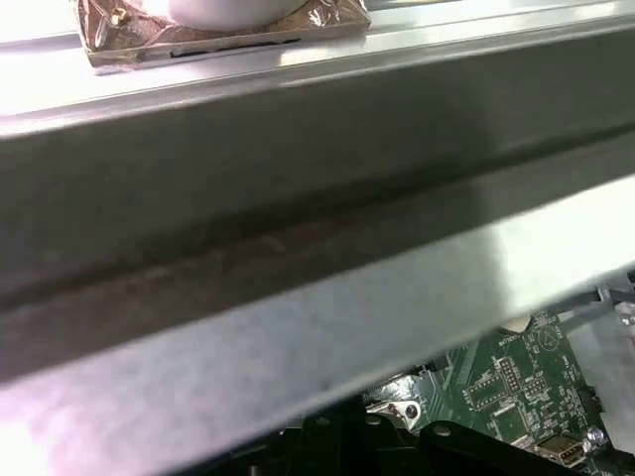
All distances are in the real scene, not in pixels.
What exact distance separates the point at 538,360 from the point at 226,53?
230 millimetres

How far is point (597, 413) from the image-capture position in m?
0.198

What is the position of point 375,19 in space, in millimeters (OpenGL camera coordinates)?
(36, 138, -240)

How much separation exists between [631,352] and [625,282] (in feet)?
0.135

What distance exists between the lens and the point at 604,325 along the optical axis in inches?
8.97

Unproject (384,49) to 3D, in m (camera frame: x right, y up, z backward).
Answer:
(0.041, 0.118, -0.237)

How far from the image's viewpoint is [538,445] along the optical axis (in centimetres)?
18.7

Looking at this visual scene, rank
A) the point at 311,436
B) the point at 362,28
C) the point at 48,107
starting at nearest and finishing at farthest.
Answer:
1. the point at 311,436
2. the point at 48,107
3. the point at 362,28

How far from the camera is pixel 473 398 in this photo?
0.606ft

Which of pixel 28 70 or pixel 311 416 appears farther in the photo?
pixel 28 70

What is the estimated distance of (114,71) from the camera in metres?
0.198

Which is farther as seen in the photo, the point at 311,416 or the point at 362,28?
the point at 362,28

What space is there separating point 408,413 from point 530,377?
69mm

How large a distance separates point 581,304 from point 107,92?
287 mm

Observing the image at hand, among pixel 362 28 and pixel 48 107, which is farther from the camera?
pixel 362 28

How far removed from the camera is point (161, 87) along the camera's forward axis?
0.658 ft

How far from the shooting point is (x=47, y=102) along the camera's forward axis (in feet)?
0.612

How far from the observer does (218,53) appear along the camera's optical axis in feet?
0.696

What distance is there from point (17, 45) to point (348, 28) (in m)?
0.172

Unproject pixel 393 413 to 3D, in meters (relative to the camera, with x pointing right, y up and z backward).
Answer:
(0.033, -0.074, -0.170)

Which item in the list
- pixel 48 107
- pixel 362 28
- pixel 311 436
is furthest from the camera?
pixel 362 28

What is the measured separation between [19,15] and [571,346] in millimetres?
340

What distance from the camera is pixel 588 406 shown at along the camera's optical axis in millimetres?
197
